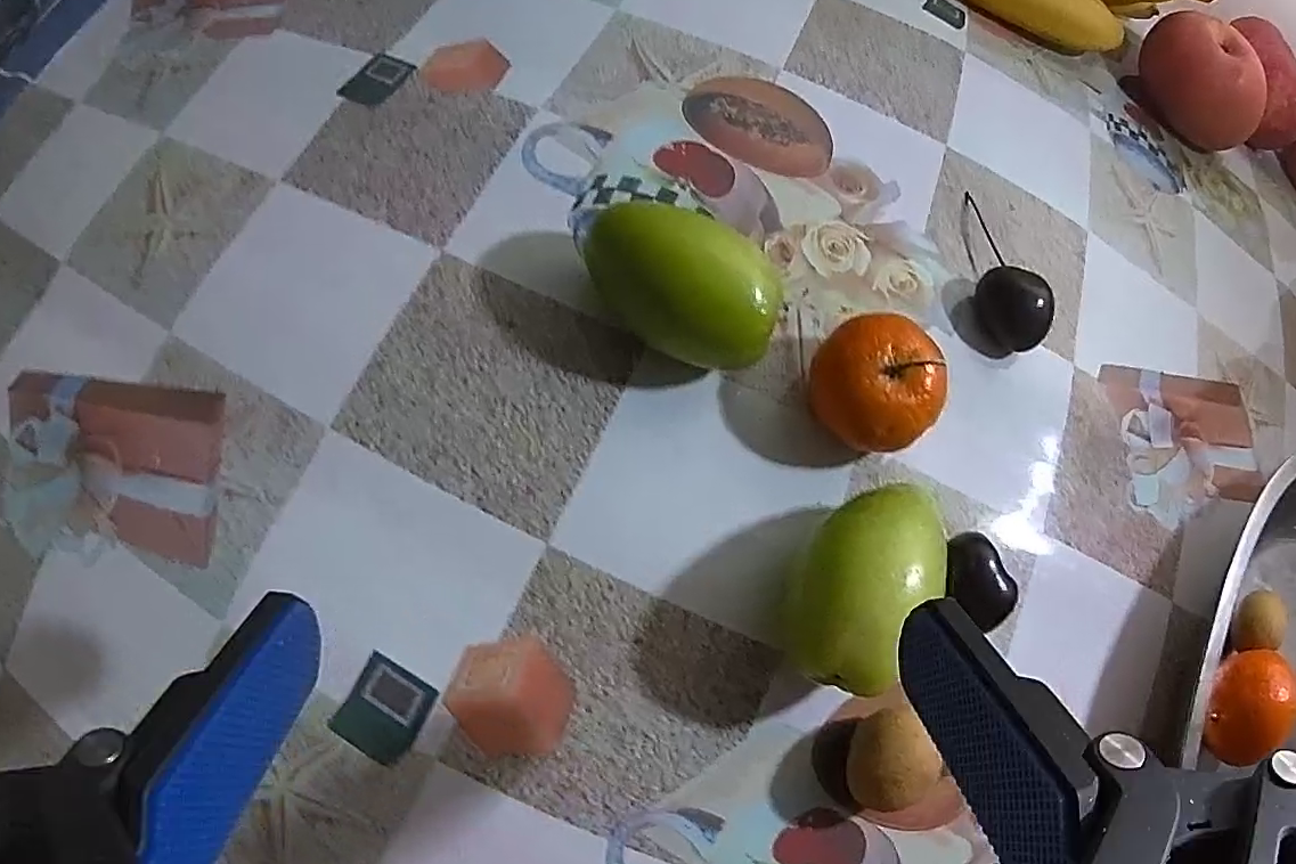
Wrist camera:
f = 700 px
Q: If the image were rotated 90 degrees clockwise, would the green mango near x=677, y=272 be below or above the dark cherry near x=1012, y=303?
A: above
Q: From the camera's view, which side of the green mango faces away from the dark cherry near x=1012, y=303, left or right, so a sideways reach there won't hit the dark cherry near x=1012, y=303?
A: left
